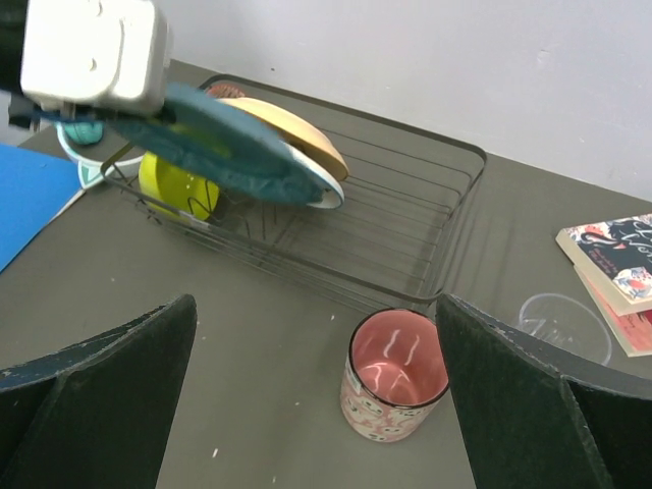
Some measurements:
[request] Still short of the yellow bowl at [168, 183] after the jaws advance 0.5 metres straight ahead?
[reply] No.
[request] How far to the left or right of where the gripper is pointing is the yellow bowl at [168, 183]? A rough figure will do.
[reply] Left: 0.18 metres.
